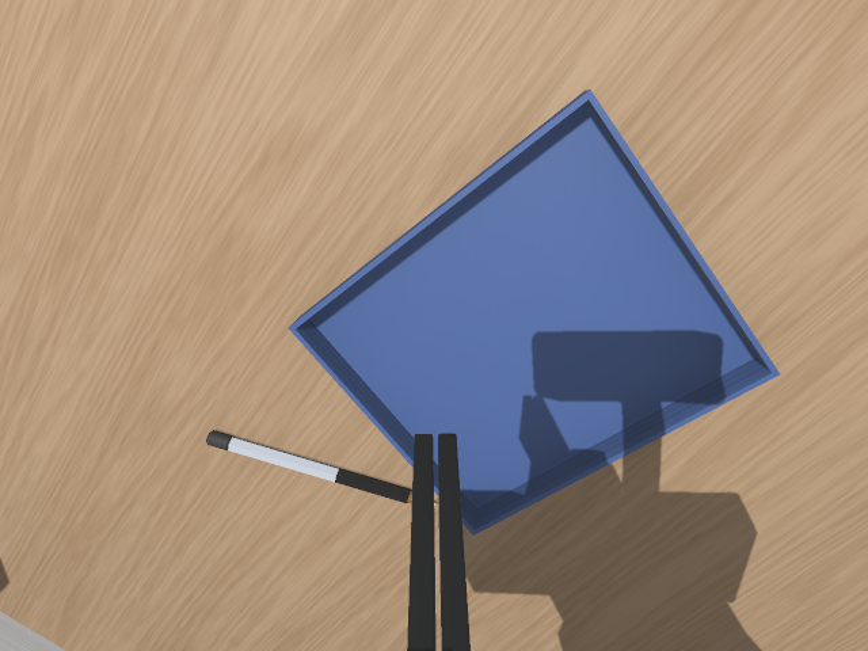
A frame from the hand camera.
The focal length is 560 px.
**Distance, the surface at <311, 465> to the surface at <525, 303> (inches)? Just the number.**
5.3

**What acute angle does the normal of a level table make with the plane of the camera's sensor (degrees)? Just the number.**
67

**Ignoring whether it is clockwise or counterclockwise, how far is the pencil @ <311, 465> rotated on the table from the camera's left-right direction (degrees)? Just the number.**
14

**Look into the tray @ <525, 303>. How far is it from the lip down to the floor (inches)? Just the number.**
0.6

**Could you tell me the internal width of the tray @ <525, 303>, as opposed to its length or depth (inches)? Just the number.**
4.9

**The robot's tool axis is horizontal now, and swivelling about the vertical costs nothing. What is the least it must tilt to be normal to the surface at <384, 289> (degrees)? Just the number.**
90

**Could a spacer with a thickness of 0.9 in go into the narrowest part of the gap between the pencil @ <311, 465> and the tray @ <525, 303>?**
No.

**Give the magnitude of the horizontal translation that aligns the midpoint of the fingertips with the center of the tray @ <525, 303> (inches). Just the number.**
1.2

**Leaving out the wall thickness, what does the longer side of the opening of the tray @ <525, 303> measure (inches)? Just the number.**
5.7

